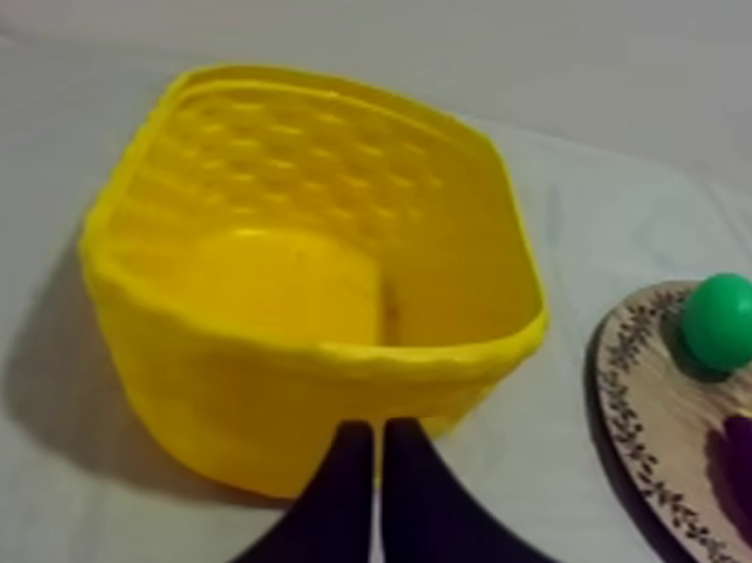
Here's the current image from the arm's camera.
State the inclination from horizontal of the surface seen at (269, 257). 2 deg.
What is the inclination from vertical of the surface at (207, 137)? 9 deg.
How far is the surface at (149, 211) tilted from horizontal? 85 deg.
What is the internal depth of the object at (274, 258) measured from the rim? 104 millimeters.
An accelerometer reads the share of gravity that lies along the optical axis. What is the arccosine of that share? 52 deg.
